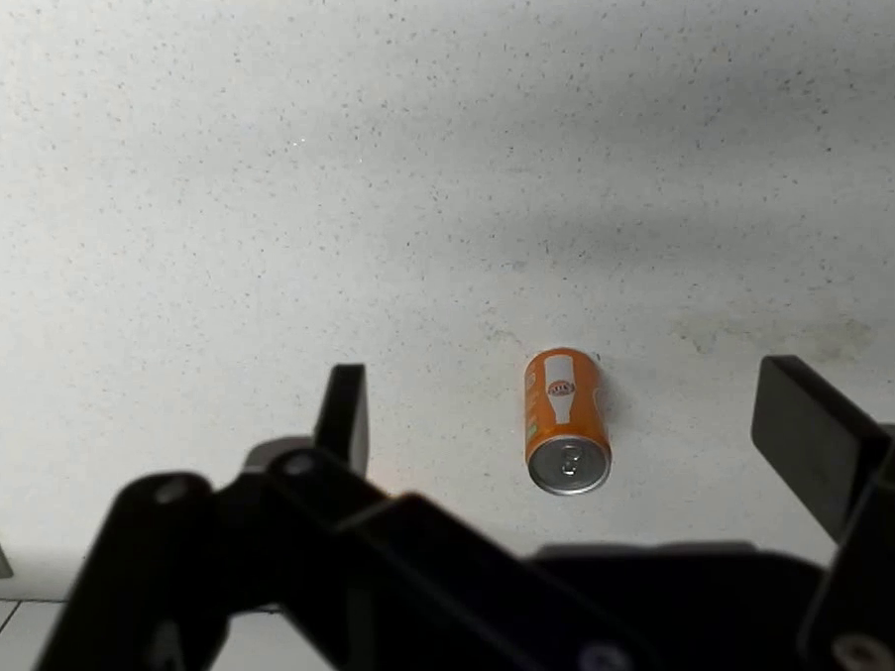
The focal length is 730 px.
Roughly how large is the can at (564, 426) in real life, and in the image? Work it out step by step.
Physical span ≈ 10.5 cm
Edge pixels: (556, 349), (572, 494)
Apparent span = √((572 - 556)² + (494 - 349)²) = 146 px
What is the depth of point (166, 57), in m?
0.47
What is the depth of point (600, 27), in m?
0.43
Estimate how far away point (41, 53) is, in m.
0.48
